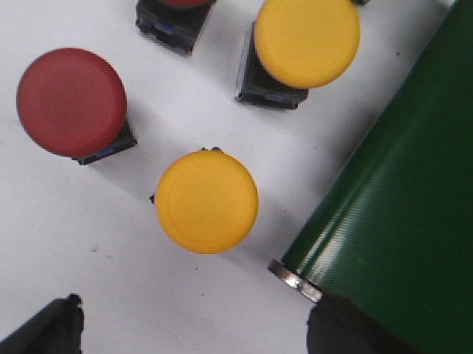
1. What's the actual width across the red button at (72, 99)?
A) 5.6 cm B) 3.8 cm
B) 3.8 cm
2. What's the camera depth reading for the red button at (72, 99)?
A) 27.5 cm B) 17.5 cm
B) 17.5 cm
